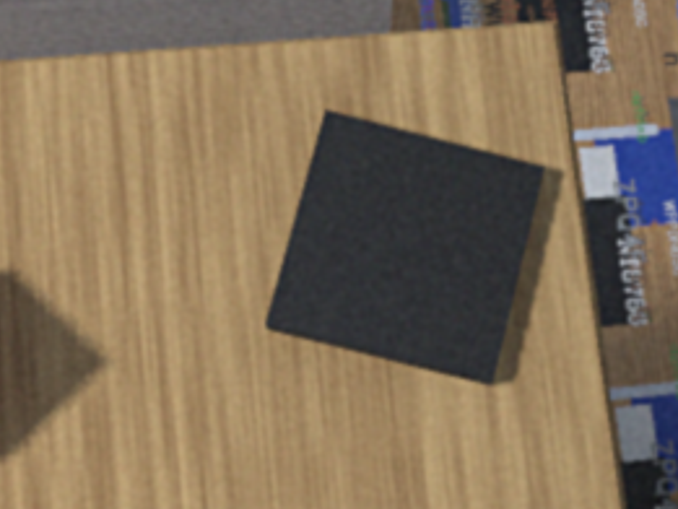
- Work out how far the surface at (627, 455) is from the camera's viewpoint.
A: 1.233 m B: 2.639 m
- A: 1.233 m
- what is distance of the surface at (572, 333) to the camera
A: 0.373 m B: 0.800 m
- A: 0.373 m
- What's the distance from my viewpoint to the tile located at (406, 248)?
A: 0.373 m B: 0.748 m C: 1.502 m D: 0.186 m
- A: 0.373 m
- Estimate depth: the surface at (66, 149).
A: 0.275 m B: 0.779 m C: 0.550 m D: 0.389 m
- D: 0.389 m
